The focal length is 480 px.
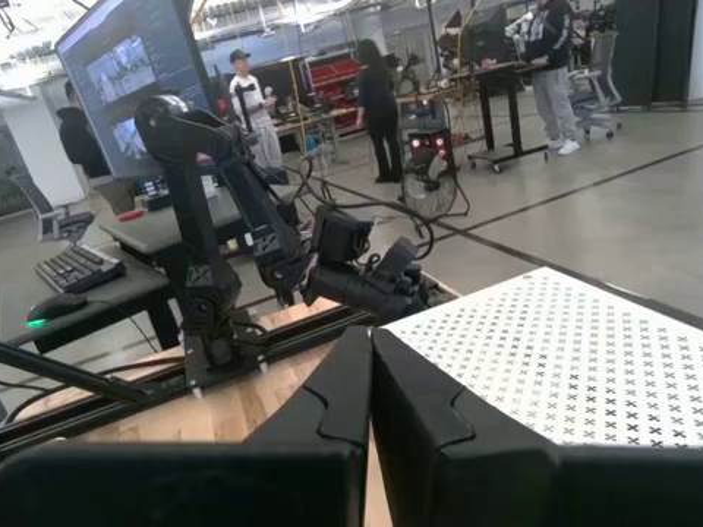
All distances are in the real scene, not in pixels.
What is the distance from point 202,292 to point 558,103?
462.9cm

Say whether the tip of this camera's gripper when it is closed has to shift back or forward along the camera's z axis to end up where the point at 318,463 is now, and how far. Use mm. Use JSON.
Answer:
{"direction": "back", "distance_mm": 75}

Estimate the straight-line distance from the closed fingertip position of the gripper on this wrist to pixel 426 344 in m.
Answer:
0.33

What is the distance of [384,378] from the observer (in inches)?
3.24

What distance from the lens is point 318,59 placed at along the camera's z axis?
503.5cm

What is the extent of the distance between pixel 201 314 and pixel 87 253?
29.36 inches

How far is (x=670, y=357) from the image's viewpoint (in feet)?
1.13

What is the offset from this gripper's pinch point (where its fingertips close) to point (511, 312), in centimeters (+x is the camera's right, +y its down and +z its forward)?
(14.3, 2.7, 33.8)

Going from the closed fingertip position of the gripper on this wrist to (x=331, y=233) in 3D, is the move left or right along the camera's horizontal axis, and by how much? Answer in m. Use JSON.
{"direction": "left", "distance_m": 0.031}

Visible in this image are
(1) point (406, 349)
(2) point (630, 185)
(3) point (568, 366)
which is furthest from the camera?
(2) point (630, 185)

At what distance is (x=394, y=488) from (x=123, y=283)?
3.732 ft

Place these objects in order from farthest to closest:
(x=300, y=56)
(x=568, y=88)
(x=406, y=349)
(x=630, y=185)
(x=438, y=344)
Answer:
(x=300, y=56), (x=568, y=88), (x=630, y=185), (x=438, y=344), (x=406, y=349)

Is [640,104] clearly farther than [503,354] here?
Yes

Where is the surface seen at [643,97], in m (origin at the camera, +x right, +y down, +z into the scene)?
(3.070, -1.749, 5.169)

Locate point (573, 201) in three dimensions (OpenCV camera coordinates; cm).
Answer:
(161.0, -45.2, 355.8)

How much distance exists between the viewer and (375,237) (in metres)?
3.72

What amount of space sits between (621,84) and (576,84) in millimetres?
641

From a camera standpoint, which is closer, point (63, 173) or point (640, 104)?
point (63, 173)

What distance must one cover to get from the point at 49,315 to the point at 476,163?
15.029ft

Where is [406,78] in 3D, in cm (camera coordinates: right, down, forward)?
(57.5, -195.5, 507.5)

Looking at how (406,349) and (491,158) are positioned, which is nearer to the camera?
(406,349)

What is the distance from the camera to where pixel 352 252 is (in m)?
0.63

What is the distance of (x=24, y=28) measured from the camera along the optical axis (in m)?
4.34

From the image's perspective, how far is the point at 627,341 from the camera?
1.216 ft

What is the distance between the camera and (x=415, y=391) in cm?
7.3

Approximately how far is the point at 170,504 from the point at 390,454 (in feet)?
0.17

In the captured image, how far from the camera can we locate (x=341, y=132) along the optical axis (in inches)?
209.00
